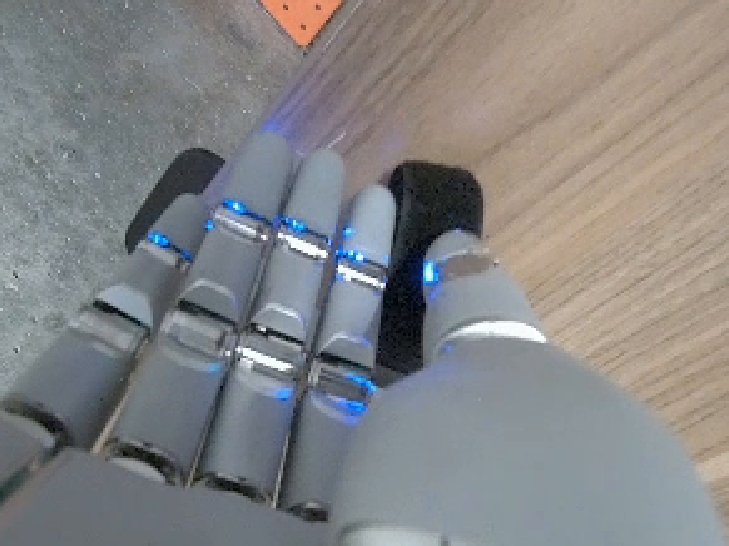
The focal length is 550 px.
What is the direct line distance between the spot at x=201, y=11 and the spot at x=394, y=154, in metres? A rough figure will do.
Roughly 0.73 m.
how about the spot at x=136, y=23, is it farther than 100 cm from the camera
No.
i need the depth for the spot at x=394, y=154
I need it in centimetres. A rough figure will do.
Roughly 19 cm.
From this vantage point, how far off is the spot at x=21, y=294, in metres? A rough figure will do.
Roughly 0.38 m.
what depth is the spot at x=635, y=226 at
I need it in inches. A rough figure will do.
Roughly 7 in.
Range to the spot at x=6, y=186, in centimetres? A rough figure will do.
Roughly 42 cm.
